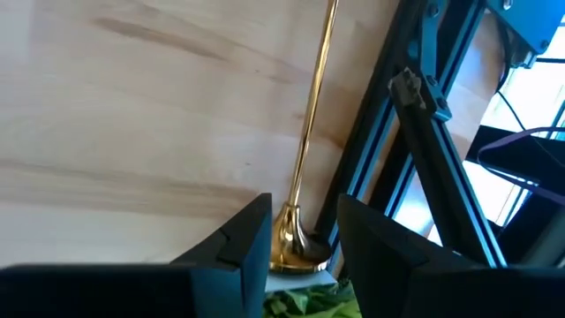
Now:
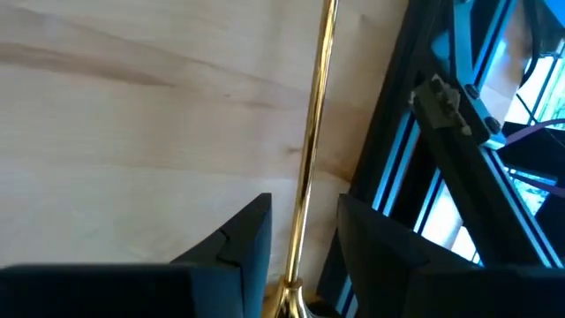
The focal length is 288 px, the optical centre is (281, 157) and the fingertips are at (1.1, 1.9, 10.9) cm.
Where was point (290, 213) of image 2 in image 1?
[293, 162]
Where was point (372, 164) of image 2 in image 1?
[357, 135]
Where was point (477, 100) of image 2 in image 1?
[433, 86]
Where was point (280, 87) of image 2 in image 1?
[294, 69]
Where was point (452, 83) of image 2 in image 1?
[417, 73]
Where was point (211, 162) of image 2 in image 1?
[242, 116]
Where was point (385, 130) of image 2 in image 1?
[369, 108]
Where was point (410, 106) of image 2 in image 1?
[389, 90]
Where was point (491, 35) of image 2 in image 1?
[459, 44]
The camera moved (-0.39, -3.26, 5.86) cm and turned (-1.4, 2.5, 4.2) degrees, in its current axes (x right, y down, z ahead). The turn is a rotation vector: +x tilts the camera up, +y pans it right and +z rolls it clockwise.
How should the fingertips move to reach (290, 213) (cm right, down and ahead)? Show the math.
Same point in image 1: (293, 162)
Lens distortion: small
With the camera's turn undone = (293, 162) rotated by (1.4, -2.5, -4.2) degrees = (281, 155)
Parallax in y = 155 − 213 = -58 px
Pixels from centre = 155 − 157 = -2 px
Depth = (focal length × move down − pixels from centre × move ahead) ÷ parallax = (288 × (-3.26) − (-2) × 5.86) ÷ (-58) = (-938.88 − (-11.72)) ÷ (-58) = -927.16 ÷ (-58) = 16.0 cm
Right of the camera = (x − centre x) × depth ÷ focal length = (290 − 281) × 16.0 ÷ 288 = 0.5 cm
Down from the camera = (y − centre y) × depth ÷ focal length = (213 − 157) × 16.0 ÷ 288 = 3.1 cm
Offset = (right, down, depth) − fingertips = (0.5, 3.1, 16.0) − (1.1, 1.9, 10.9) = (-0.6, 1.2, 5.1) cm
Between the fingers? no
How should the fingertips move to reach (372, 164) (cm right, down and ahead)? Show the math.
Same point in image 1: (357, 135)
Lens distortion: small
With the camera's turn undone = (357, 135) rotated by (1.4, -2.5, -4.2) degrees = (342, 123)
Parallax in y = 123 − 164 = -41 px
Pixels from centre = 123 − 157 = -34 px
Depth = (focal length × move down − pixels from centre × move ahead) ÷ parallax = (288 × (-3.26) − (-34) × 5.86) ÷ (-41) = (-938.88 − (-199.24)) ÷ (-41) = -739.64 ÷ (-41) = 18.0 cm
Right of the camera = (x − centre x) × depth ÷ focal length = (372 − 281) × 18.0 ÷ 288 = 5.7 cm
Down from the camera = (y − centre y) × depth ÷ focal length = (164 − 157) × 18.0 ÷ 288 = 0.4 cm
Offset = (right, down, depth) − fingertips = (5.7, 0.4, 18.0) − (1.1, 1.9, 10.9) = (4.6, -1.5, 7.1) cm
Between the fingers? no
